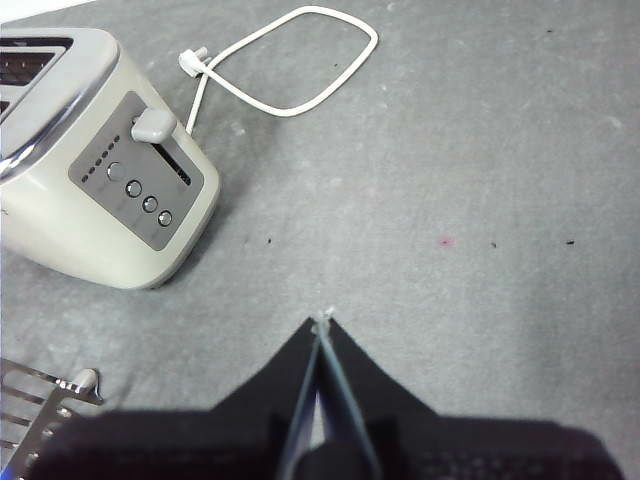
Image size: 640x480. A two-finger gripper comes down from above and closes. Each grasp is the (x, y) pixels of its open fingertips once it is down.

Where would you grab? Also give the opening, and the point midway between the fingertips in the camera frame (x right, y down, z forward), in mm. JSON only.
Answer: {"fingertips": [[221, 98], [239, 84]], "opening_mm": 29, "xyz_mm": [-119, -179, 551]}

